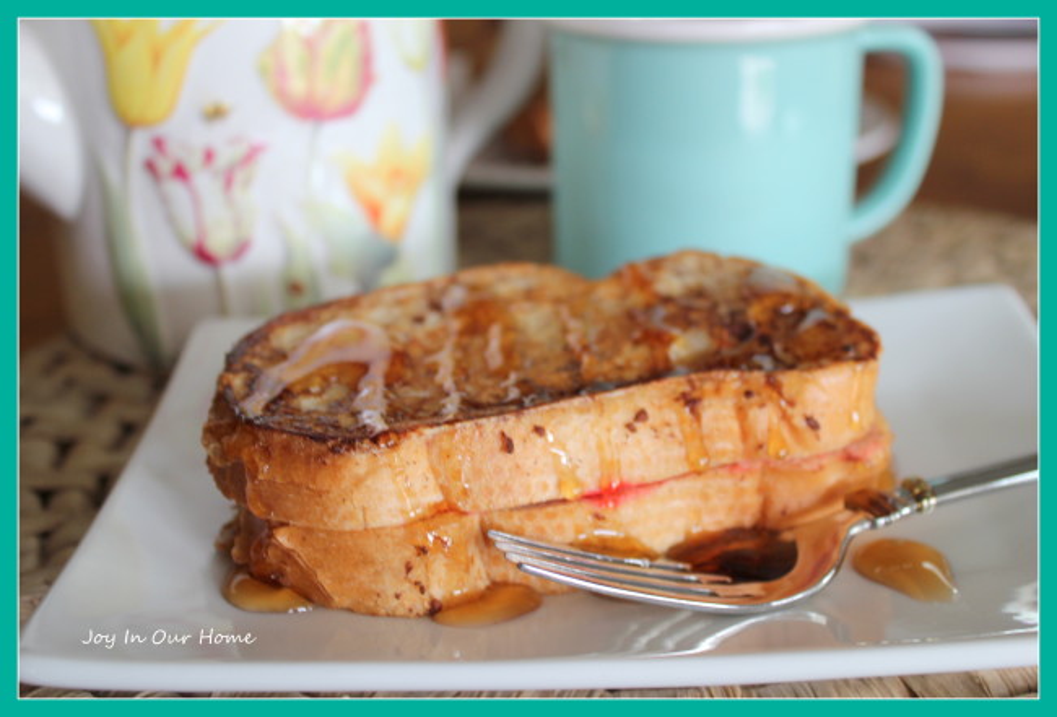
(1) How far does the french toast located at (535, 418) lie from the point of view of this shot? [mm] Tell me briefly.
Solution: 351 millimeters from the camera.
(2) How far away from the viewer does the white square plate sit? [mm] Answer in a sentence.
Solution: The depth is 337 millimeters.
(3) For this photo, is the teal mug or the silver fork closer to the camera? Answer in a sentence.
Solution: I'd say the silver fork.
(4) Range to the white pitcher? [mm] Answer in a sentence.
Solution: It's about 435 millimeters away.
